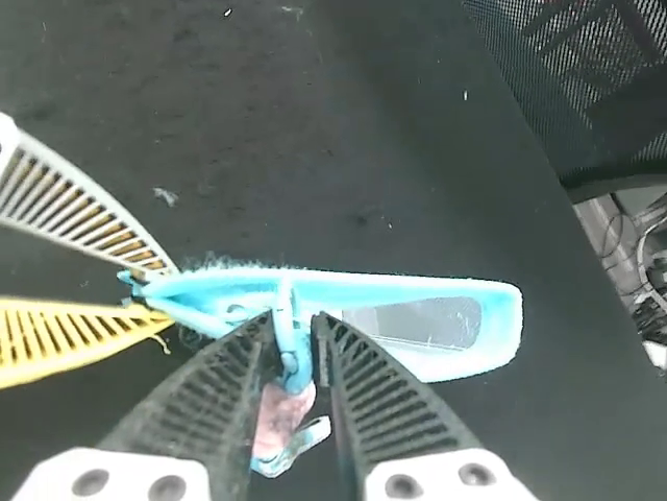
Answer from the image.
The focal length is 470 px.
At what distance from the camera does point [418, 466] appear?
A: 43 millimetres
B: 77 millimetres
C: 250 millimetres
D: 139 millimetres
B: 77 millimetres
Tell me if point [75, 42] is farther away than point [100, 455].
A: Yes
B: No
A: Yes
How far does the camera sit from point [208, 221]?
A: 177 millimetres
B: 46 millimetres
C: 348 millimetres
D: 90 millimetres
C: 348 millimetres
Please report the distance between the lens and point [109, 125].
A: 340 millimetres
B: 552 millimetres
C: 129 millimetres
D: 209 millimetres
A: 340 millimetres
Is distance camera to point [639, 360] smaller than 770 millimetres?
A: Yes
B: No
A: Yes
